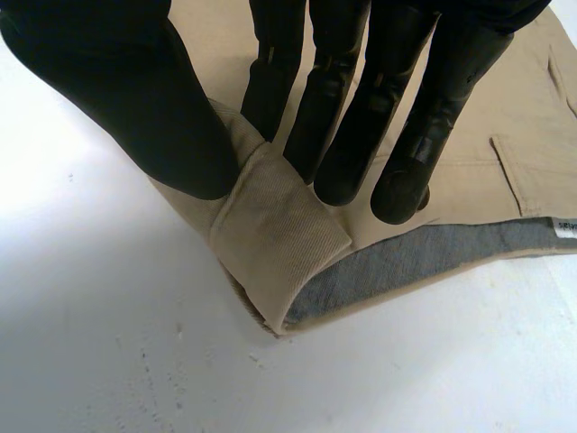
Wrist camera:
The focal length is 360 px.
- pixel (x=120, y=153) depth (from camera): 15.2cm.
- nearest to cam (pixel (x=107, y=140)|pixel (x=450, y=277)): Pixel (x=107, y=140).
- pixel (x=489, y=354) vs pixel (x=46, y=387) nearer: Pixel (x=46, y=387).
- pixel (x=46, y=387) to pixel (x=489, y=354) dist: 19.8cm.
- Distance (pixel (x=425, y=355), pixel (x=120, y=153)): 16.7cm.
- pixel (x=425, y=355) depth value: 16.8cm.
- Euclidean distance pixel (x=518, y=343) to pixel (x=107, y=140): 23.2cm.
